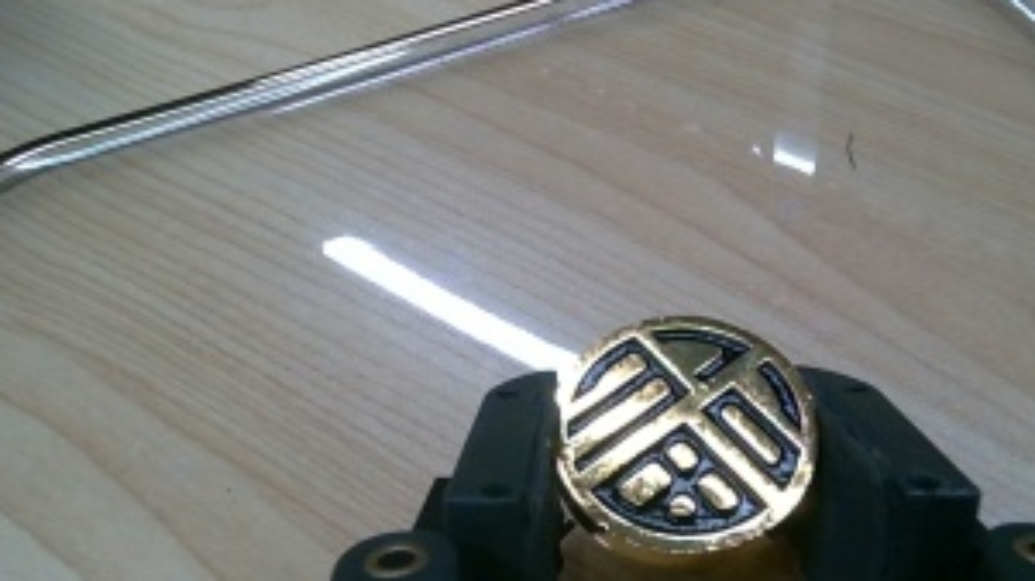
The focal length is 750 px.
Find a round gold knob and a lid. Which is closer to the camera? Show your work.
Round gold knob: pixel (685, 417), depth ~ 8.6 cm
Lid: pixel (311, 225), depth ~ 14.8 cm
Depths: 8.6 < 14.8
Closer: round gold knob
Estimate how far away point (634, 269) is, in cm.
14.0
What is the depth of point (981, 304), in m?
0.133
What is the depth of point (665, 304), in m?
0.136
